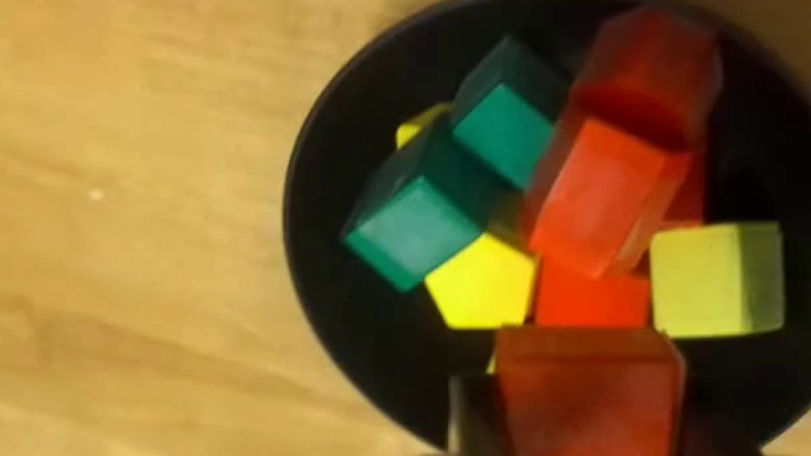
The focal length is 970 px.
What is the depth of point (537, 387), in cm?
15.4
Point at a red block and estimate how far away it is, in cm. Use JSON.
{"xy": [590, 379], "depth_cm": 15.3}
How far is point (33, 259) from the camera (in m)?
0.428
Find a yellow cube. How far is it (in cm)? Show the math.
Pixel: (713, 260)
Edge pixels: (652, 283), (782, 277)
Size in pixels = √((782 − 652)² + (283 − 277)²) = 130 px
Physical size ≈ 3.9 cm
Distance = focal length × physical size / size in pixels = 970 × 3.9 / 130 = 29.1 cm
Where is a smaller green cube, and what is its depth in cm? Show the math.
Pixel: (513, 92)
Edge pixels: (477, 156), (547, 65)
Size in pixels = √((547 − 477)² + (156 − 65)²) = 115 px
Physical size ≈ 3.5 cm
Distance = focal length × physical size / size in pixels = 970 × 3.5 / 115 = 29.5 cm
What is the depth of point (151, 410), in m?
0.467
